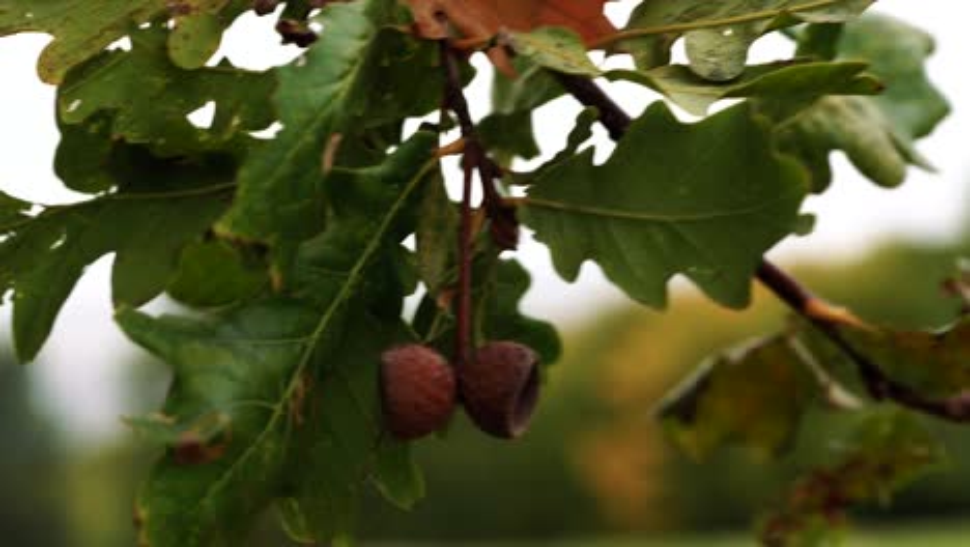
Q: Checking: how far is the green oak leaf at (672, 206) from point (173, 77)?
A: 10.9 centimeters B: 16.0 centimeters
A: A
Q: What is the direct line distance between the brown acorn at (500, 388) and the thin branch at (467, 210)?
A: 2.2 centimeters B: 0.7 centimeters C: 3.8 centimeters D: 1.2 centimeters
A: C
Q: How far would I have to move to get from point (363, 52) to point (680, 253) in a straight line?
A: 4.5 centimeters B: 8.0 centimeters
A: B
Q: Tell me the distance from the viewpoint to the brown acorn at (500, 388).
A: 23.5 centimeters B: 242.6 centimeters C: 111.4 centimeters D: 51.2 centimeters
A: D
